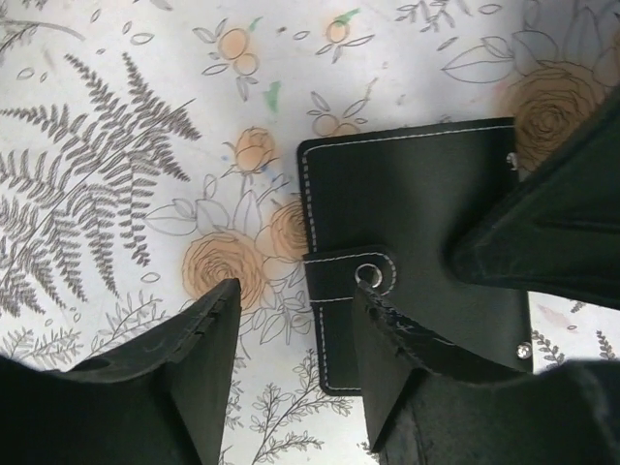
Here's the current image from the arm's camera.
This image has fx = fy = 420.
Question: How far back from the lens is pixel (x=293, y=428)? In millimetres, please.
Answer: 194 millimetres

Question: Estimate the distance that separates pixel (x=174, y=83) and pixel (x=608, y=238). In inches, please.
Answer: 6.6 inches

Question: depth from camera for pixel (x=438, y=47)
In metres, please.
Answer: 0.161 metres

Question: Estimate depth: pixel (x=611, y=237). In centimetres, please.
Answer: 11.9 centimetres

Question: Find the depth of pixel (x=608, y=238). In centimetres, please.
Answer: 12.0 centimetres

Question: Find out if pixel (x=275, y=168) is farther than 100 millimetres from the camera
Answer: yes

